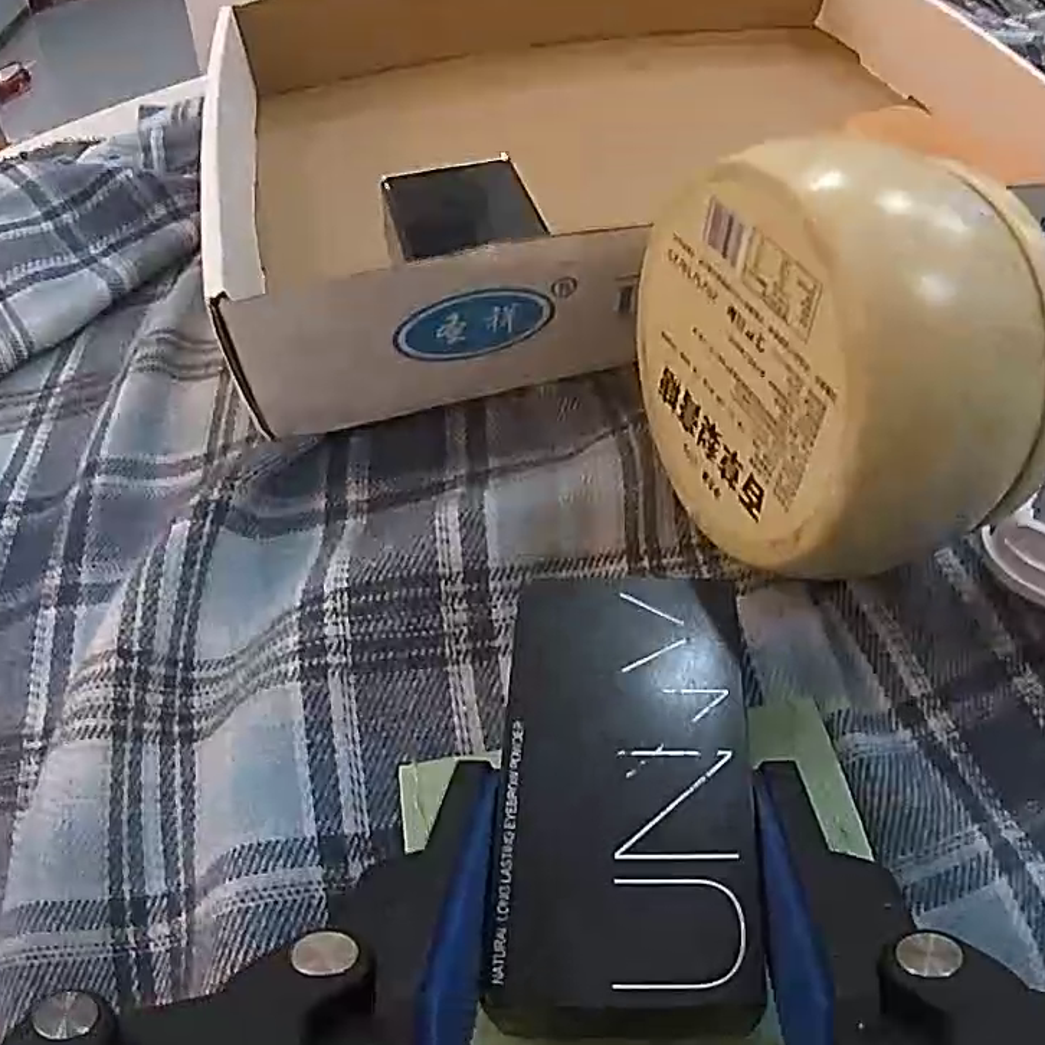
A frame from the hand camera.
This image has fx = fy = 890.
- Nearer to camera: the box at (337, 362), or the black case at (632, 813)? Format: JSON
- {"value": "black case"}
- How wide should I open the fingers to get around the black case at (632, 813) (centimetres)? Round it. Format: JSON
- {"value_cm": 3}
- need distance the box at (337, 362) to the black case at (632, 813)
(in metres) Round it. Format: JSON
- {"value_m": 0.10}
